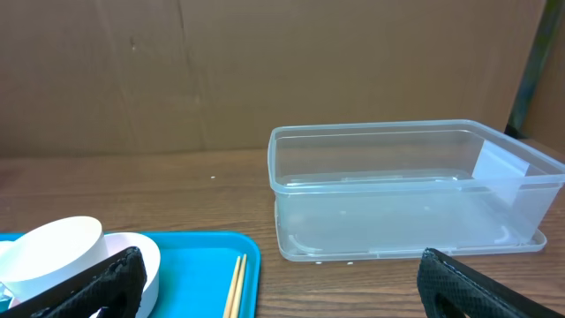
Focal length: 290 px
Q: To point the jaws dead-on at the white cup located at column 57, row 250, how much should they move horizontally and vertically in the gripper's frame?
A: 19.0 cm to the left, 10.1 cm down
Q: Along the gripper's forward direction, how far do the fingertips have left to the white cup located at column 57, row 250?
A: 11.4 cm
